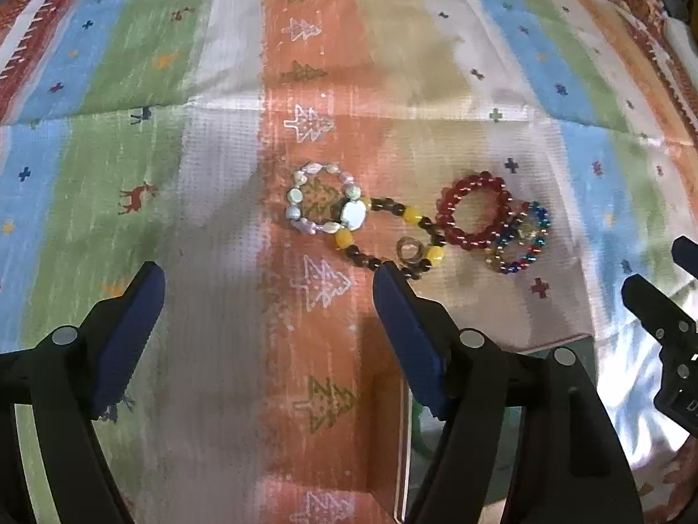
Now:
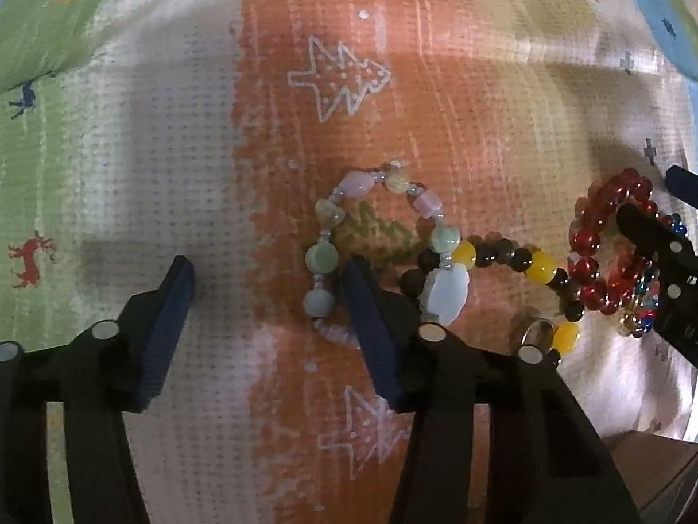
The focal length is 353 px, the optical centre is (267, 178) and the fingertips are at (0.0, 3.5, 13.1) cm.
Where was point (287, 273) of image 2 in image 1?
[278, 200]
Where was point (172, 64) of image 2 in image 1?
[229, 110]
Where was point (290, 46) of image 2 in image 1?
[286, 108]
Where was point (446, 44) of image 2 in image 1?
[365, 110]
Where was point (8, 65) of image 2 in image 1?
[120, 96]
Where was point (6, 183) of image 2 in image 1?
[122, 157]
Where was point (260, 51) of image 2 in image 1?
[272, 109]
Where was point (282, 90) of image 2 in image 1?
[281, 128]
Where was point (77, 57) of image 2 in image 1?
[174, 100]
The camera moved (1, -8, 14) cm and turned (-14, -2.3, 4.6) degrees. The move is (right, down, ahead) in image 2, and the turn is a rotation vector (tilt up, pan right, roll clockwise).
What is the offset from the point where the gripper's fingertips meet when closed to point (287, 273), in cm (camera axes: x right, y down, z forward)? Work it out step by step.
Same point in image 1: (278, 200)
Lens distortion: small
Corrected for the turn = (278, 200) rotated by (14, 2.3, -4.6) degrees = (291, 111)
Shift in y = 111 − 273 = -162 px
Pixels from centre = 111 − 178 = -67 px
Depth = (focal length × move down − pixels from centre × move ahead) / shift = (353 × (-8) − (-67) × 14) / (-162) = (-2824 − (-938)) / (-162) = -1886 / (-162) = 11.6 cm
Right of the camera = (x − centre x) × depth / focal length = (287 − 267) × 11.6 / 353 = 0.7 cm
Down from the camera = (y − centre y) × depth / focal length = (273 − 178) × 11.6 / 353 = 3.1 cm
Offset = (right, down, depth) − fingertips = (0.7, 3.1, 11.6) − (0.0, 3.5, 13.1) = (0.7, -0.4, -1.5) cm
Is that point where the fingertips would close? yes
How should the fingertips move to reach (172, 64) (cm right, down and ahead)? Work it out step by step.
Same point in image 1: (229, 110)
Lens distortion: small
Corrected for the turn = (229, 110) rotated by (14, 2.3, -4.6) degrees = (231, 18)
Shift in x = 231 − 172 = 59 px
Pixels from centre = 231 − 267 = -36 px
Depth = (focal length × move right − pixels from centre × move ahead) / shift = (353 × 1 − (-36) × 14) / 59 = (353 − (-504)) / 59 = 857 / 59 = 14.5 cm
Right of the camera ≈ -4.2 cm
Down from the camera ≈ -5.0 cm
Offset = (right, down, depth) − fingertips = (-4.2, -5.0, 14.5) − (0.0, 3.5, 13.1) = (-4.2, -8.5, 1.4) cm
Is that point where the fingertips would close? no
